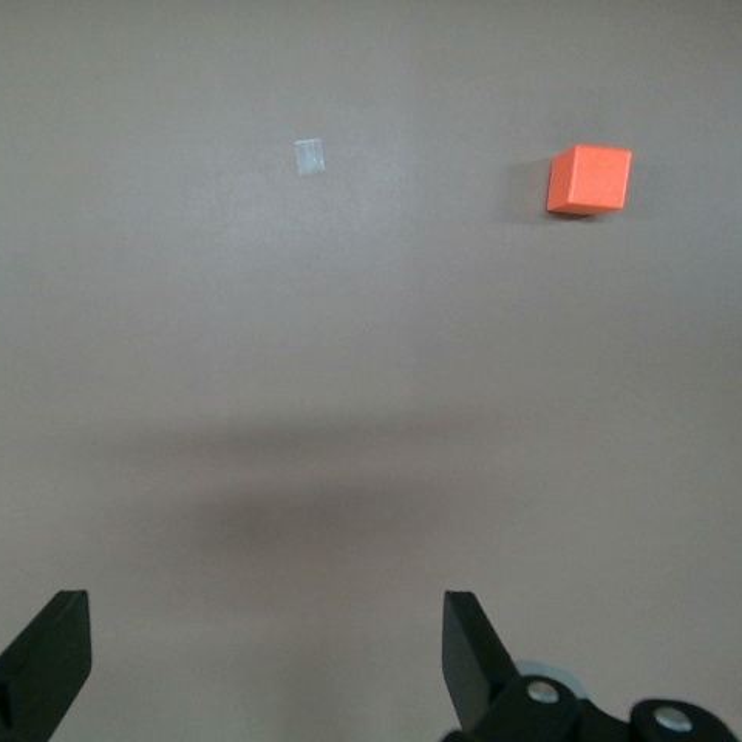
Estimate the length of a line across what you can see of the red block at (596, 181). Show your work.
Physical size: about 6.4 cm
Opposite edges: (550, 175), (627, 185)
Size in pixels = sqrt((627 - 550)^2 + (185 - 175)^2) = 78 px
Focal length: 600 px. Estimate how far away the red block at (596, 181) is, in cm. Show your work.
Depth = focal length * physical size / size in pixels = 600 * 6.4 / 78 = 49.2 cm
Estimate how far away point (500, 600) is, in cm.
61.5
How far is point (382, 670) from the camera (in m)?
0.623
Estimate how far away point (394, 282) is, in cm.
56.3
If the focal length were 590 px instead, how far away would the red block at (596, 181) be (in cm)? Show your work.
Depth = focal length * physical size / size in pixels = 590 * 6.4 / 78 = 48.4 cm
